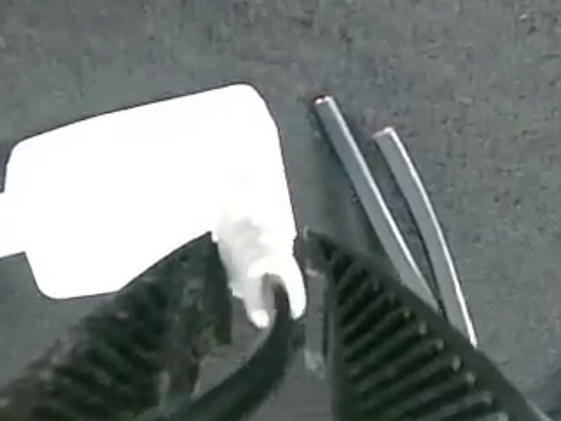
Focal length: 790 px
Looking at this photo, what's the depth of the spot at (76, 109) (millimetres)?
152 millimetres
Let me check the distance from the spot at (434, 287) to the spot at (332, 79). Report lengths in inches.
2.6 inches
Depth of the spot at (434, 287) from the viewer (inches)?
7.8 inches
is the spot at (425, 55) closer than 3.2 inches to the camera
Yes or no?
no
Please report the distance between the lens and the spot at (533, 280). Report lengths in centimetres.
20.6 centimetres
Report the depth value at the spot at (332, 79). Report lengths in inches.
6.3 inches
